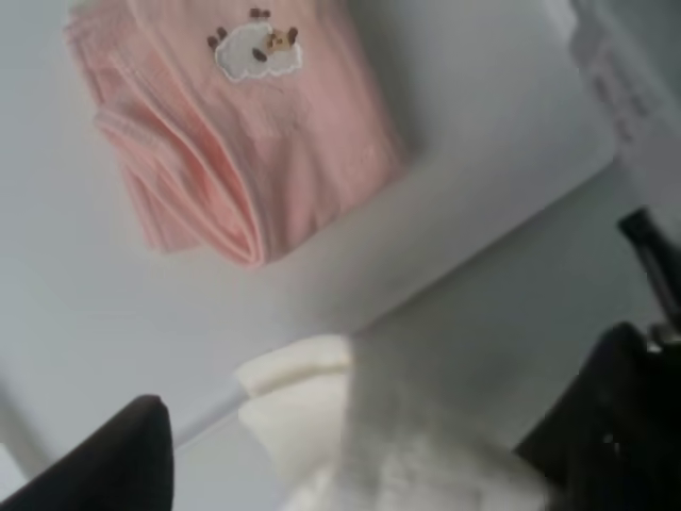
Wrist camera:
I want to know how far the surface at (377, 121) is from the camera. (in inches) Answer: 11.9
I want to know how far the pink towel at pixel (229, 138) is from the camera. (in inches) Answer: 10.3
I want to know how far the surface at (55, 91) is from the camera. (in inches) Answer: 12.3
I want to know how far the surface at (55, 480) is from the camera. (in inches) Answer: 3.5
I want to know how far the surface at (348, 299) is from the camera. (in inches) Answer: 13.5
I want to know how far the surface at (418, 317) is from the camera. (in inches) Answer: 13.9
